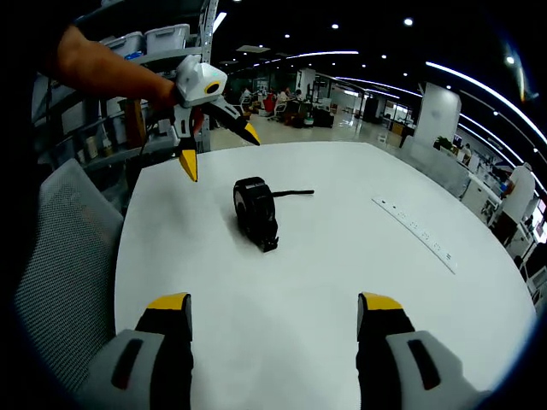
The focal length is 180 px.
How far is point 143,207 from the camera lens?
1.090 feet

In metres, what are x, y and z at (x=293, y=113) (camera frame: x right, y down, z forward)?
(0.495, -2.625, 4.295)

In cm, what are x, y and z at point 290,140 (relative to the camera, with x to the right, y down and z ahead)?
(29.7, -139.6, 334.6)

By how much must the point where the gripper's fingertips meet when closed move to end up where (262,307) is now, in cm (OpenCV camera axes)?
(-1.9, 5.8, 7.6)

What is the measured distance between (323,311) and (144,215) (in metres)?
0.373

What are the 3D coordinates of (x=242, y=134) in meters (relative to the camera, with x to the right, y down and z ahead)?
(-0.061, -0.143, 0.311)

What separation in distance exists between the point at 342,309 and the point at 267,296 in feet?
0.330

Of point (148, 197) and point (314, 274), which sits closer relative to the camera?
point (314, 274)

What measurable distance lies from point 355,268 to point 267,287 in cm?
14.2

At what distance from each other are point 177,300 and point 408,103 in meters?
6.841

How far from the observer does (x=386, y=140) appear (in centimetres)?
457.2

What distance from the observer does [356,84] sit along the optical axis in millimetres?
4771

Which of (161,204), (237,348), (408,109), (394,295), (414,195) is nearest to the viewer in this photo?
(237,348)

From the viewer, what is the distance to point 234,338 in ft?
0.542

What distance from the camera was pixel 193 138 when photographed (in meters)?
0.240

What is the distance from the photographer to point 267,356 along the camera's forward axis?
0.498 feet

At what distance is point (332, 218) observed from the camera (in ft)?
1.159

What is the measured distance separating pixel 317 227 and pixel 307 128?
4.696m

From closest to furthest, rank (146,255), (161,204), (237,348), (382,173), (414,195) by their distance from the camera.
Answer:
(237,348), (146,255), (161,204), (414,195), (382,173)

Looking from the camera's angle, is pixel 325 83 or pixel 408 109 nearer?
pixel 408 109

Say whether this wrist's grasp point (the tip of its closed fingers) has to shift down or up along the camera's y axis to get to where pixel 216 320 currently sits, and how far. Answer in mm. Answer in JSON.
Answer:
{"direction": "down", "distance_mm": 69}

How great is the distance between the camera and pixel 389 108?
4490 mm

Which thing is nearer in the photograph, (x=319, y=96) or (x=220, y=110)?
(x=220, y=110)

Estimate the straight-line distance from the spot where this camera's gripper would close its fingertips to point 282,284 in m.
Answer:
0.112

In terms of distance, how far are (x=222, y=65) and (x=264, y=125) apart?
143.84 inches

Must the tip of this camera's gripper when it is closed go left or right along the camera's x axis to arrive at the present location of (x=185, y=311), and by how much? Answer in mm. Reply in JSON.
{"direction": "left", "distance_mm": 54}

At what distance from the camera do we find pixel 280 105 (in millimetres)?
4450
